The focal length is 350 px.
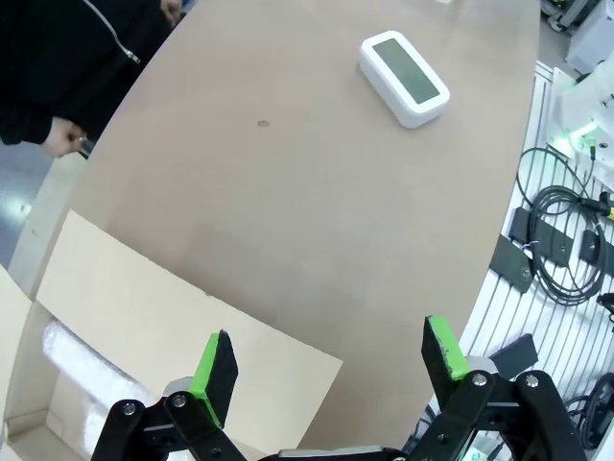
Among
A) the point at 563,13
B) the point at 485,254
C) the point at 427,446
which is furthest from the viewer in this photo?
the point at 563,13

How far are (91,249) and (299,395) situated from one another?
0.264 meters

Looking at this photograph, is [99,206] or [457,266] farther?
[99,206]

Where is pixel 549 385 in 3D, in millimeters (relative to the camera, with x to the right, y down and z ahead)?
(74, 46, 80)

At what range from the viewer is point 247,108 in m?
0.464

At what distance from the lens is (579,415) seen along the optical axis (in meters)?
0.469

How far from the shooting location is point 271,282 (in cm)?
42.3

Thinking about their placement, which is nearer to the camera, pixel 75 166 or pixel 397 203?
pixel 397 203

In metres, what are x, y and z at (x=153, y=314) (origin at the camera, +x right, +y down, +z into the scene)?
(-0.151, 0.079, 0.314)

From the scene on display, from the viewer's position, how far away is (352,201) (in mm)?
437

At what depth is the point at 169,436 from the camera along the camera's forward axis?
8.9 cm

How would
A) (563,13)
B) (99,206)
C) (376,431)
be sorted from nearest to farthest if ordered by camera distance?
(376,431)
(99,206)
(563,13)

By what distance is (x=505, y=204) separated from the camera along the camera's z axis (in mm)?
430

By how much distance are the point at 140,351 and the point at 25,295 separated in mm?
188

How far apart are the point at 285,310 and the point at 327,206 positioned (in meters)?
0.141

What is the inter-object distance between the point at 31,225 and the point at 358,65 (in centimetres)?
178.9

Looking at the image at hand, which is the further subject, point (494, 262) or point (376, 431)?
point (494, 262)

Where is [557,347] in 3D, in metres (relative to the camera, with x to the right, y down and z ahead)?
(0.487, 0.218, 0.521)

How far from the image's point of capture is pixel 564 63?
143.3 cm

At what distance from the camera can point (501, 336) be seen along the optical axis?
1.760 feet

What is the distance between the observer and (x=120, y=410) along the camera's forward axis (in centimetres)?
8.7

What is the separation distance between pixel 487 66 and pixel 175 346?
592mm

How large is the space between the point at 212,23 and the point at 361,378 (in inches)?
23.15
